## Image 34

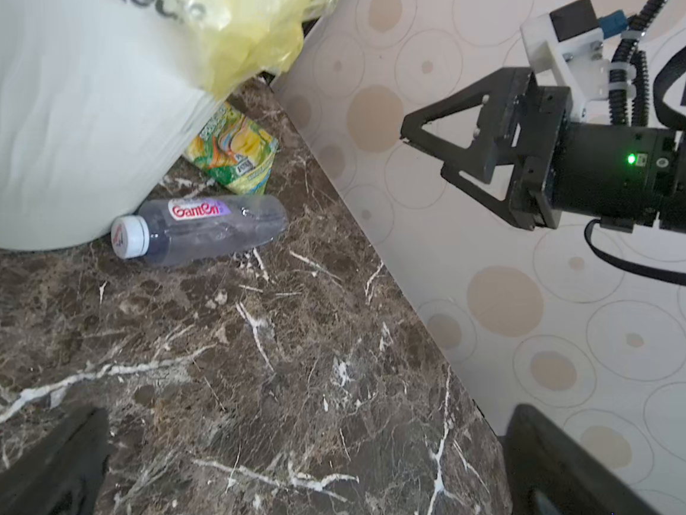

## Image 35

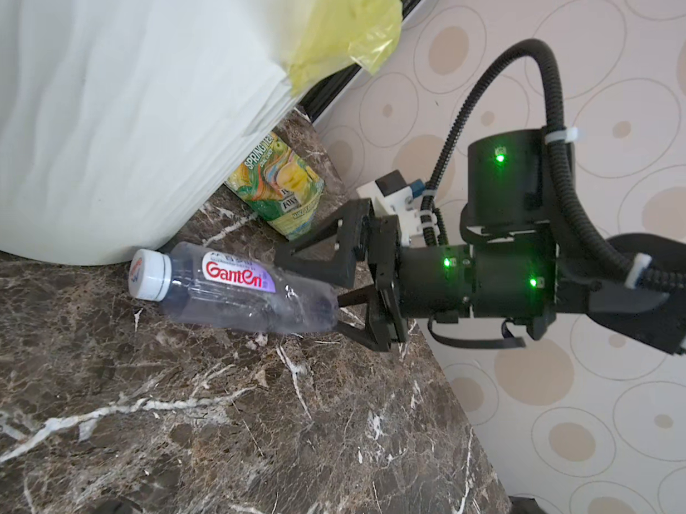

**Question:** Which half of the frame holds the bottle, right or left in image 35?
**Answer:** left

